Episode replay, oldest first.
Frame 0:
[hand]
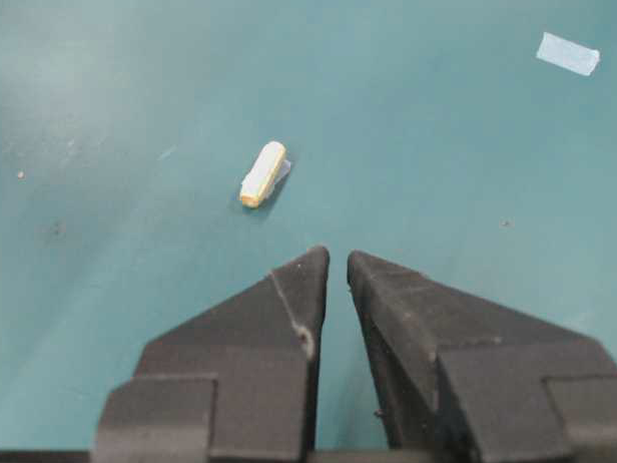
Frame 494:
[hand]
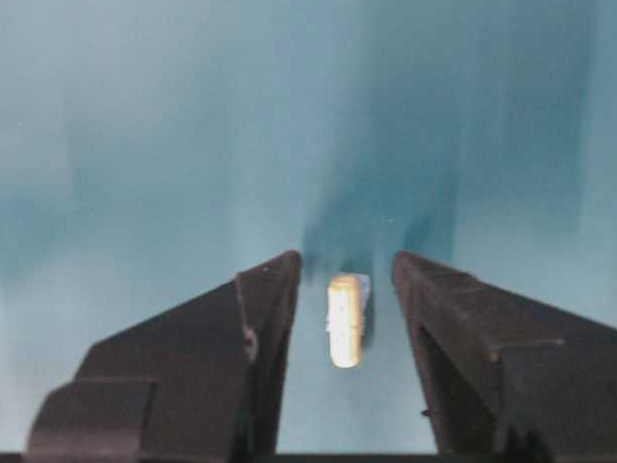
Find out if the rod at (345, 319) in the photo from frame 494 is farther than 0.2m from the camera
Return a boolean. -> false
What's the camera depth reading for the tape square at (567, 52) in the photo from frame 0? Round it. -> It's roughly 0.33m from the lens.
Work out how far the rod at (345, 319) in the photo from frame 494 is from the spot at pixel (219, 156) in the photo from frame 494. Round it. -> It comes to 0.05m.
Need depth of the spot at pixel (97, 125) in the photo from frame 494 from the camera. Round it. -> It's 0.15m away.
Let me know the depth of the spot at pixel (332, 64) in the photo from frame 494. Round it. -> It's about 0.14m away.
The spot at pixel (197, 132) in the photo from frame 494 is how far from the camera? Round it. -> Estimated at 0.15m.
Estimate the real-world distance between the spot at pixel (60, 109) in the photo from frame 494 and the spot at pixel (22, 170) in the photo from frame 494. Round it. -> Just about 0.02m.
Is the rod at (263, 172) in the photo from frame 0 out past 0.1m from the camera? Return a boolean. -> true
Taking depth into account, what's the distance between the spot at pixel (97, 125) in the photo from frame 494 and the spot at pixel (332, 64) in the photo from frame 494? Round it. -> About 0.06m apart.
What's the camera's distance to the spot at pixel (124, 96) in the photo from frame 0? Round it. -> About 0.26m.
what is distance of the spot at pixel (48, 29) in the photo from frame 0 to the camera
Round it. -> Estimated at 0.28m.
